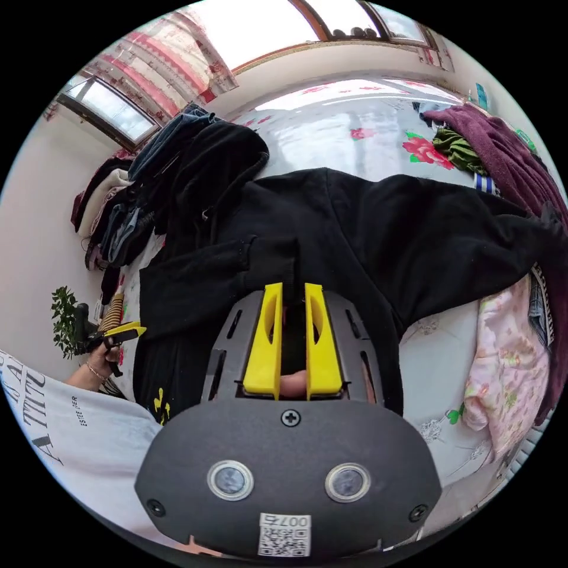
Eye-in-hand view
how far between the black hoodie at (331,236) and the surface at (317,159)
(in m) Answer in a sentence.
The segment joining the black hoodie at (331,236) and the surface at (317,159) has a length of 0.233 m.

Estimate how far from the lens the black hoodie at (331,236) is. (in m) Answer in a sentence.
The image puts the black hoodie at (331,236) at a depth of 0.197 m.

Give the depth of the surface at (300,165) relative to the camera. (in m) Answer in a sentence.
Measured from the camera, the surface at (300,165) is 0.302 m away.

